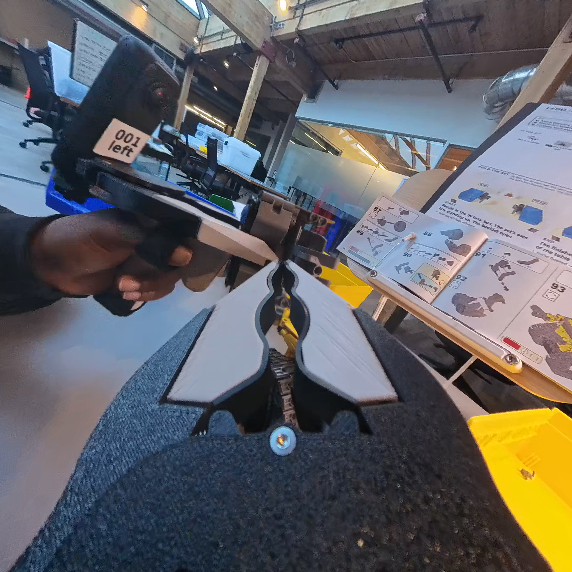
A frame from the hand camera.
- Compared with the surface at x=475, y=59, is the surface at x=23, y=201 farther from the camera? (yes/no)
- No
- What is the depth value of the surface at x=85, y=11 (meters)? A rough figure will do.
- 4.7 meters
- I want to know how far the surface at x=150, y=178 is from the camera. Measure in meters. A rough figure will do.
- 0.2 meters
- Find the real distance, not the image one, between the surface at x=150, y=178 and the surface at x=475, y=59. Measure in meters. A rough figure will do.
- 5.0 meters
